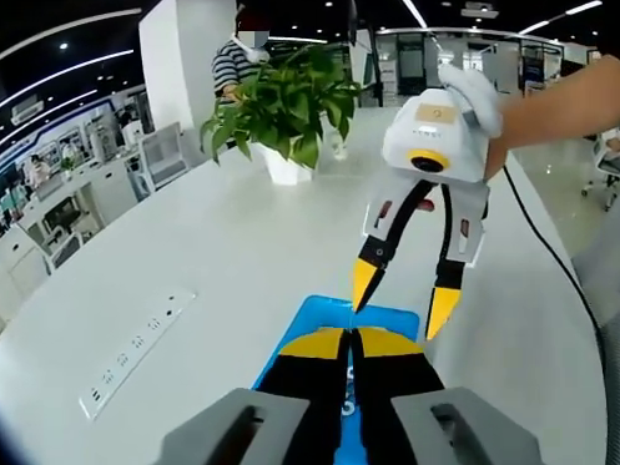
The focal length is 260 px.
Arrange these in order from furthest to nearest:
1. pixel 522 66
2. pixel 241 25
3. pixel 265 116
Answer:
pixel 522 66, pixel 241 25, pixel 265 116

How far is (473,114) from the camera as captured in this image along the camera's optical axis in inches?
5.19

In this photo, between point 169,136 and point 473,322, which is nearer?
point 473,322

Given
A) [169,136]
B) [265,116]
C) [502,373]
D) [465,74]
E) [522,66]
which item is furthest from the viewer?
[522,66]

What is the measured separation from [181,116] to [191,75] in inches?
19.57

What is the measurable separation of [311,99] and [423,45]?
609.1cm

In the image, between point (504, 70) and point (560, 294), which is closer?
point (560, 294)

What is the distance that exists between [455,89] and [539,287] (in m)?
0.31

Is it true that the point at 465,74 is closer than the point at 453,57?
Yes

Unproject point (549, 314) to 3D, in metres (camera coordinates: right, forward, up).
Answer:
(0.292, 0.217, -0.116)

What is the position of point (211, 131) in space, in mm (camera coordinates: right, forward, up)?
(-236, 552, 226)

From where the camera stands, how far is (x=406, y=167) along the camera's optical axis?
0.18m

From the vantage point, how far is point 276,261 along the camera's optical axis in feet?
1.42

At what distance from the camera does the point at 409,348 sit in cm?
8.4

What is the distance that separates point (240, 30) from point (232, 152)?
781 millimetres

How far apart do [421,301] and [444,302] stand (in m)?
0.14

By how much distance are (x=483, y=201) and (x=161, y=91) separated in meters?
3.59

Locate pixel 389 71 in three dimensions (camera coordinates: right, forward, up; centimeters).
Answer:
(177.6, 514.0, 377.1)

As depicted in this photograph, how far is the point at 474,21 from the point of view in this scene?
11.283ft

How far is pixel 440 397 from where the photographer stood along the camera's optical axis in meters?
0.05

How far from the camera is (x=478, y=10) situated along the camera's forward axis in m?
3.01

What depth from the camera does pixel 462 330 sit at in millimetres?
253

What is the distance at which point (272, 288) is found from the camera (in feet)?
1.25
